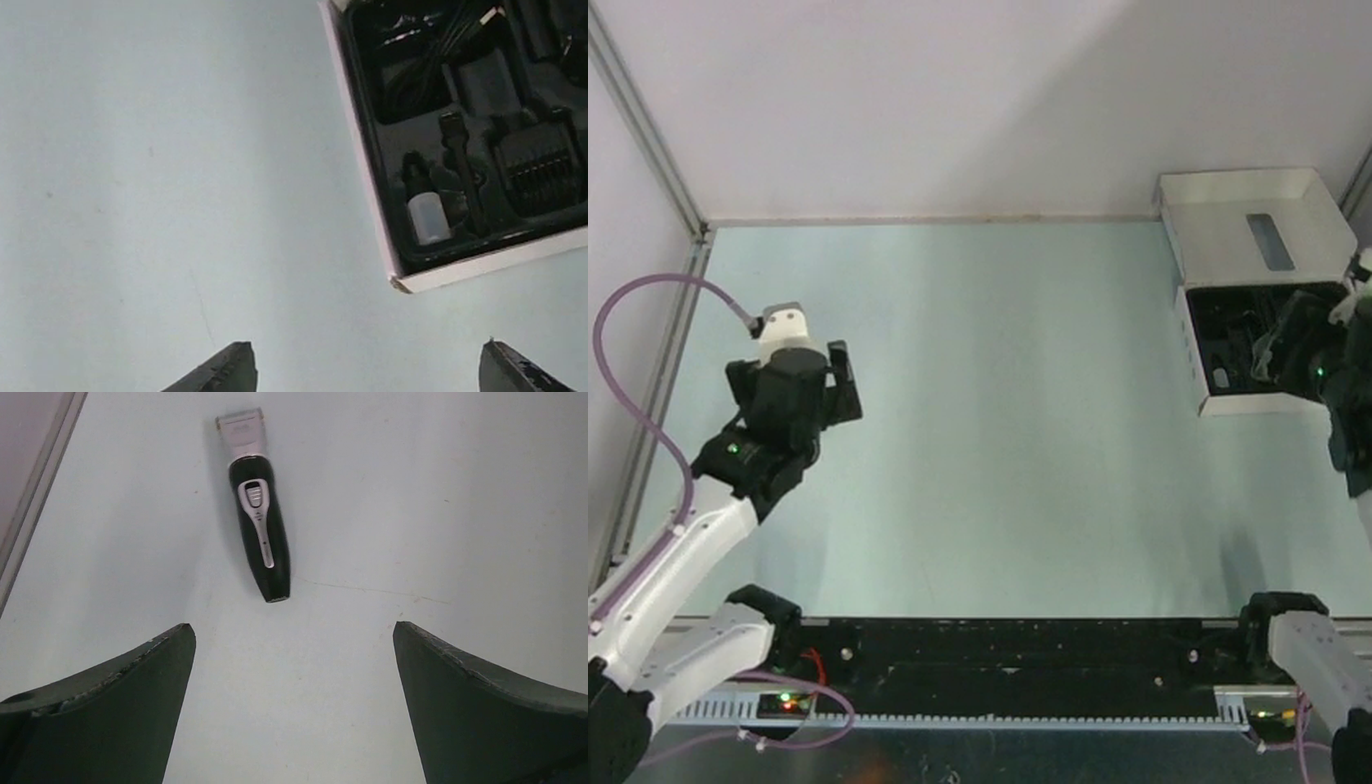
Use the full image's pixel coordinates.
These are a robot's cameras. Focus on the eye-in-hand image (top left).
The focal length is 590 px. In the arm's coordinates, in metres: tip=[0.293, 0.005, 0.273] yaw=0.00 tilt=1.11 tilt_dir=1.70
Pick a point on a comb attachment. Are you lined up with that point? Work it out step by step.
Comb attachment: pixel (536, 160)
Going straight down, the gripper lands at: (466, 387)
Error right in the image ≈ 0.052 m
Error up in the image ≈ 0.135 m
Image right, in the arm's axes = (cos(yaw), sin(yaw)) = (cos(0.00), sin(0.00)) = (1.000, 0.000)
Image up, in the arm's axes = (-sin(yaw), cos(yaw)) = (0.000, 1.000)
Move = error right · image right + error up · image up = 0.052 · (1.000, 0.000) + 0.135 · (0.000, 1.000) = (0.052, 0.135) m
New position = tip + move = (0.293, 0.005) + (0.052, 0.135) = (0.345, 0.140) m
Length of the move = √(0.052² + 0.135²) = 0.145 m
Lined up (within 0.02 m)? 0.145 ≥ 0.02, so no
